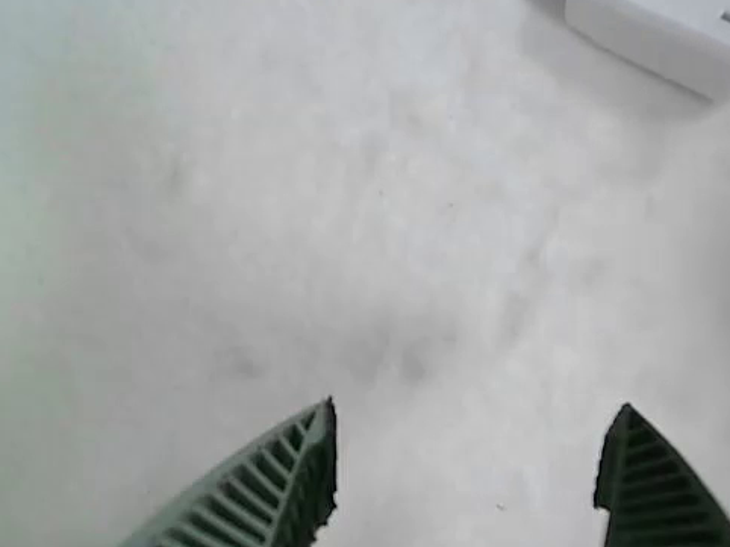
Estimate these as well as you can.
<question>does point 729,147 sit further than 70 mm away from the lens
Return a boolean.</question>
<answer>true</answer>
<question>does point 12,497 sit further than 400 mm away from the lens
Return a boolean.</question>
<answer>false</answer>
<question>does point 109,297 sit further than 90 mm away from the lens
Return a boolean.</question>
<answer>true</answer>
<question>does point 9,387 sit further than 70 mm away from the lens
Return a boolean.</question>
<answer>true</answer>
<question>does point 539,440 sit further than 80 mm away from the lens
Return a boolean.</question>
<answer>true</answer>
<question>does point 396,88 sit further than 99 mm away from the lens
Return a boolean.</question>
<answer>true</answer>
